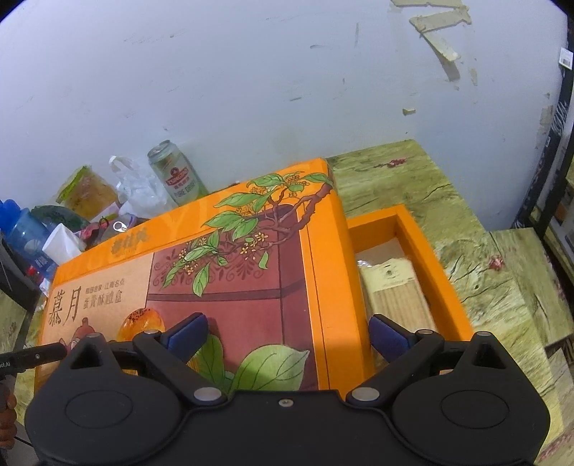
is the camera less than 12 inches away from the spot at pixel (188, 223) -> yes
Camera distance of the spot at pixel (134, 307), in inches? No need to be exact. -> 6
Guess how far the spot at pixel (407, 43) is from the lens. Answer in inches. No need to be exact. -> 13
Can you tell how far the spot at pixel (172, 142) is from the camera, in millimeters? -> 467
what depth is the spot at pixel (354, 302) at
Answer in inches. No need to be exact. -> 5
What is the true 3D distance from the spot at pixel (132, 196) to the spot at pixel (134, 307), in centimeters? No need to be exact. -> 36
